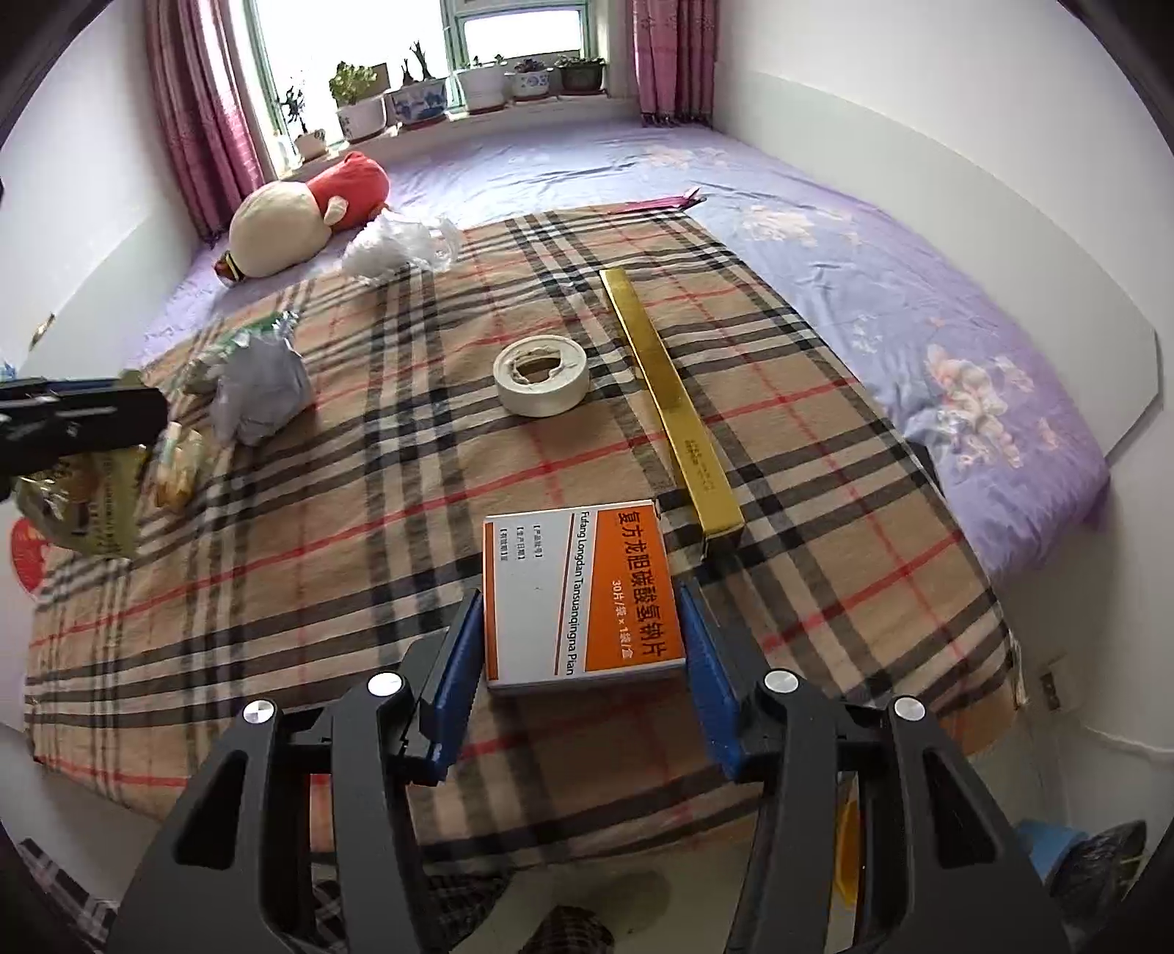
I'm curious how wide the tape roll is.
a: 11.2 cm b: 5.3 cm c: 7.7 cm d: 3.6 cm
d
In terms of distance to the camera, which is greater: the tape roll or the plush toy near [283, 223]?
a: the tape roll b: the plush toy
b
